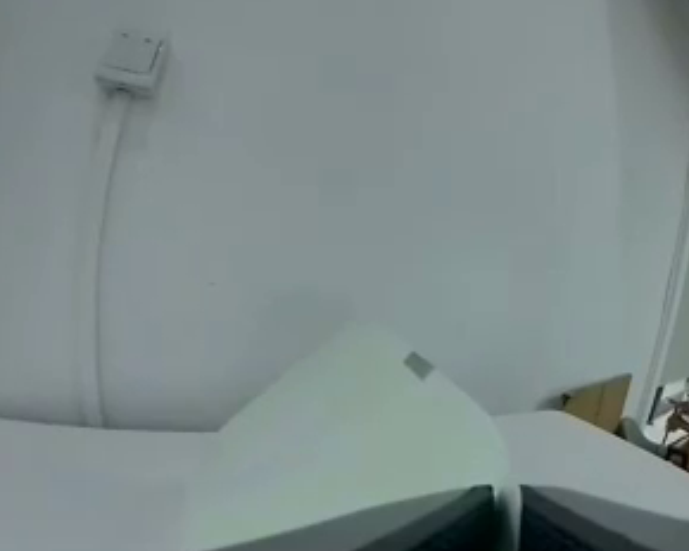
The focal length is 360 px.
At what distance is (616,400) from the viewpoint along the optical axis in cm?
103.5

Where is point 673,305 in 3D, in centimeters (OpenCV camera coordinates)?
(144.9, 11.1, 113.2)

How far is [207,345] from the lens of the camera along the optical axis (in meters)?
0.579

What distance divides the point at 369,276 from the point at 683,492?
65.6cm

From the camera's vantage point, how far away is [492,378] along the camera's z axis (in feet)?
2.581

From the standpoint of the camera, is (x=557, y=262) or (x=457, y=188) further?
(x=557, y=262)

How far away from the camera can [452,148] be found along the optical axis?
26.37 inches

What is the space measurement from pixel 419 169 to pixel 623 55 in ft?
2.961

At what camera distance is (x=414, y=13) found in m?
0.604

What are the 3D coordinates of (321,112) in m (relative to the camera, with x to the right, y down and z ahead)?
(-0.048, -0.261, 0.589)

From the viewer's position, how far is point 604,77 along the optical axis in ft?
2.625

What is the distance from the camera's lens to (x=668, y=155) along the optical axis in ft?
3.294

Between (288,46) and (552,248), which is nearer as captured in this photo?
(288,46)

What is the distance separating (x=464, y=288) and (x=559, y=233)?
13.40 inches

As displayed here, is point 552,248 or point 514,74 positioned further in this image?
point 552,248

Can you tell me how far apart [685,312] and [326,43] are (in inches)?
99.66

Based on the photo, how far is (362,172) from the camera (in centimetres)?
62.2
